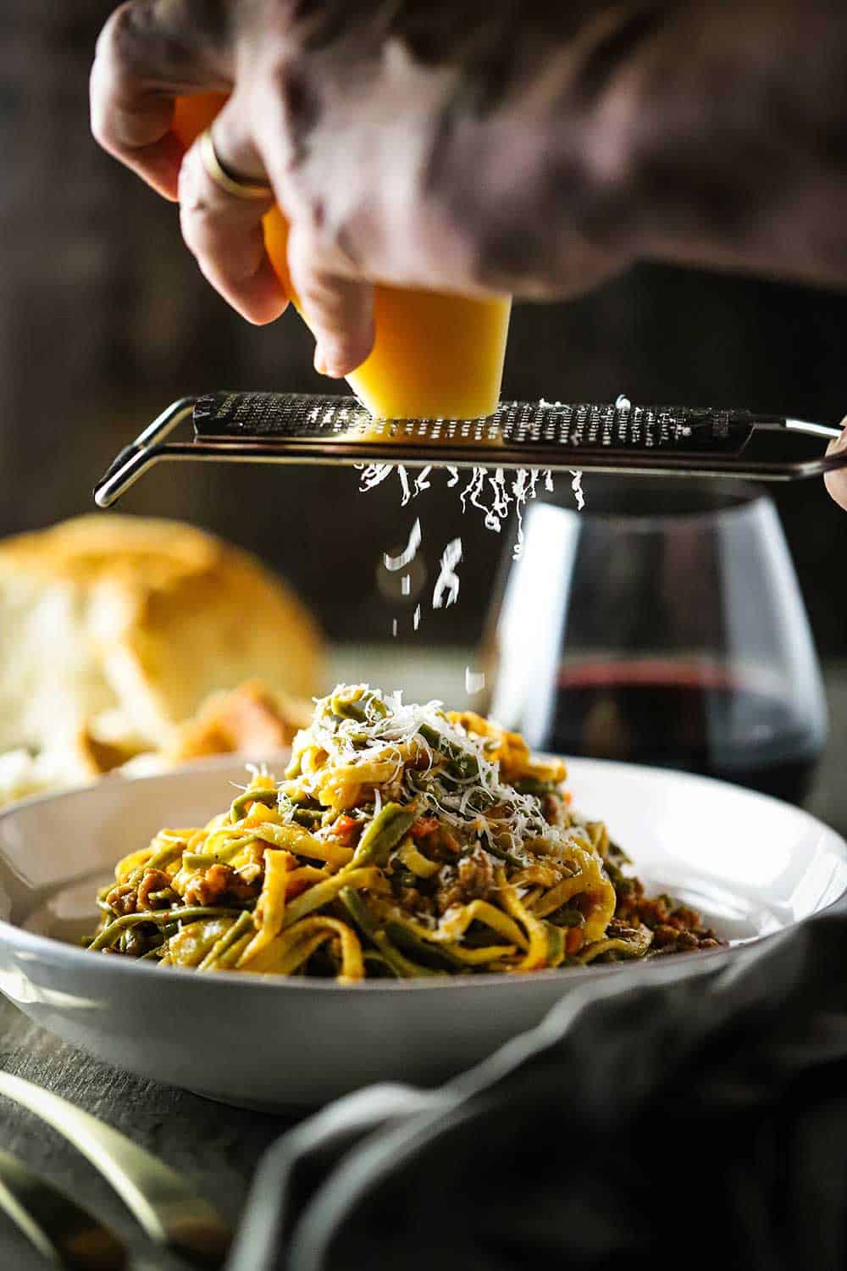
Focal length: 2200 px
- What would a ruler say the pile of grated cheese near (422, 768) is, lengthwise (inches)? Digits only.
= 3.0
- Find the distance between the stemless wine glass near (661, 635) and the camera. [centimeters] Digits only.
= 71.1
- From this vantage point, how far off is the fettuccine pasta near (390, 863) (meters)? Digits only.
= 0.541
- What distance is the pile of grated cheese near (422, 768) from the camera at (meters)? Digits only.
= 0.571
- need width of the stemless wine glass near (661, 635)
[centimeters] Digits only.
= 9.9
